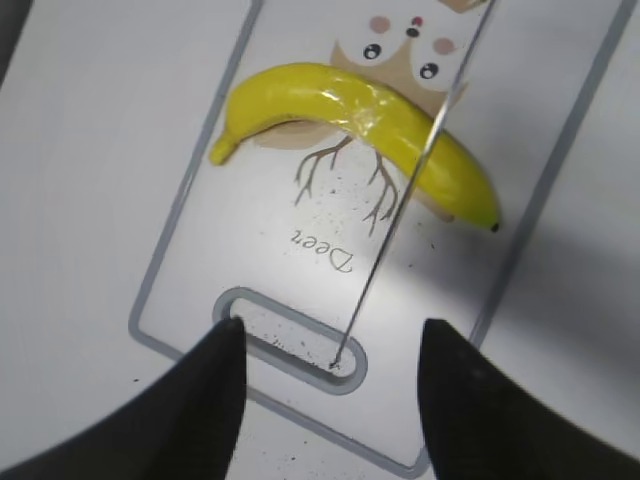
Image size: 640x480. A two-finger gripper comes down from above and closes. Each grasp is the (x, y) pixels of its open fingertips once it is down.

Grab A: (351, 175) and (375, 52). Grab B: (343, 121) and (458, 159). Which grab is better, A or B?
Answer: A

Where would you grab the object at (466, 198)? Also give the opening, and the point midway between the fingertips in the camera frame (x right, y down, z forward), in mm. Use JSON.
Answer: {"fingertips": [[351, 162], [374, 65]], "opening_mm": 60, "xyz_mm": [25, -69, 305]}

